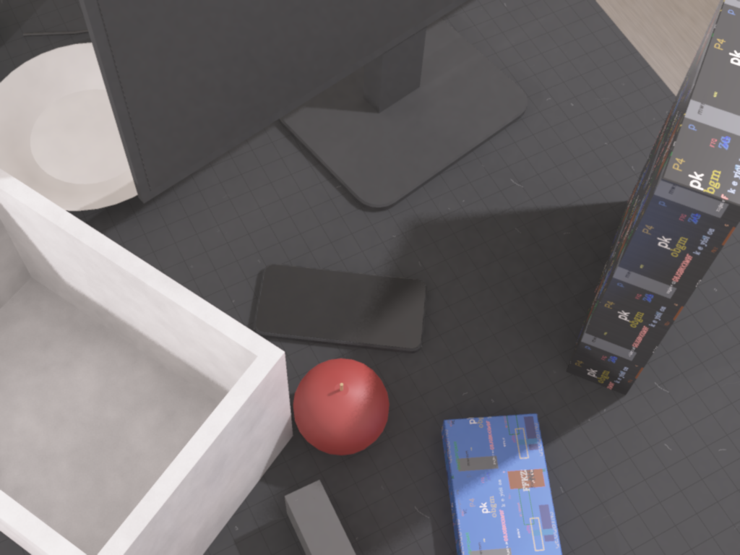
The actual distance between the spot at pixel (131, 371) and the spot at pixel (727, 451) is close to 52.2 centimetres.
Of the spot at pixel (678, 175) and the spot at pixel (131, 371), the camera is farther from the spot at pixel (131, 371).
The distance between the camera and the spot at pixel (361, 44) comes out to 89.5 centimetres.
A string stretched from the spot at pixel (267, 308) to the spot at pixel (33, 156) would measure 29.0 centimetres.
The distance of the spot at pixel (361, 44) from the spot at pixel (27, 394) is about 42.1 centimetres.
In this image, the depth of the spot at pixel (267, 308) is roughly 91.9 centimetres.
